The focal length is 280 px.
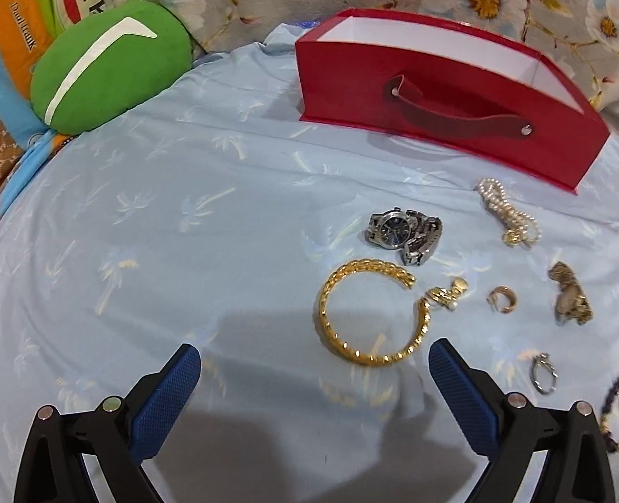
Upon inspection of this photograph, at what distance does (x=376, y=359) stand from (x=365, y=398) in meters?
0.02

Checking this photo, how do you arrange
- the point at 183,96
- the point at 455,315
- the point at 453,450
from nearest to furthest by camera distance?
the point at 453,450 < the point at 455,315 < the point at 183,96

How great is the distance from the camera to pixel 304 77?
0.771ft

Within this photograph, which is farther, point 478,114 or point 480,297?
point 478,114

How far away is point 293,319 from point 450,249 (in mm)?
106

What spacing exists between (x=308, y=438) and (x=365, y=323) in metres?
0.06

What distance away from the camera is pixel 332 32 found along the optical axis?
280mm

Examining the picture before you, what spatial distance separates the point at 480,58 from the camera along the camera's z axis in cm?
28.3

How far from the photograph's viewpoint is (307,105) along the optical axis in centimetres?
26.2

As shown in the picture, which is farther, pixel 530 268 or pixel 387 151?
pixel 387 151

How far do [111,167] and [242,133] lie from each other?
0.554 ft

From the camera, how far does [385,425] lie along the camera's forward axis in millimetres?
104

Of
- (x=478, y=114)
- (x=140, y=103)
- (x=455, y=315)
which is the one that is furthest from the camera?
(x=140, y=103)

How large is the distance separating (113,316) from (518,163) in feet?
1.20

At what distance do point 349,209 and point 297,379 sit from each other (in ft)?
0.38

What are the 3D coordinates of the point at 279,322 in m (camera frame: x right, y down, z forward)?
(-0.016, 0.036, 0.139)

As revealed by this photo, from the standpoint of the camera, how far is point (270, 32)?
0.43 metres

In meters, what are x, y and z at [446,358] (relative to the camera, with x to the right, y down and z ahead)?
(0.051, 0.040, 0.090)

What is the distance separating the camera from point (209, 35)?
0.43 m

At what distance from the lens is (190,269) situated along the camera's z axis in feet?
0.54

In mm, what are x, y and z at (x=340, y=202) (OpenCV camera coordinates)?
(21, -34, 190)

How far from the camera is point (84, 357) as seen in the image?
126mm

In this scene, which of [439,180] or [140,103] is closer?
[439,180]
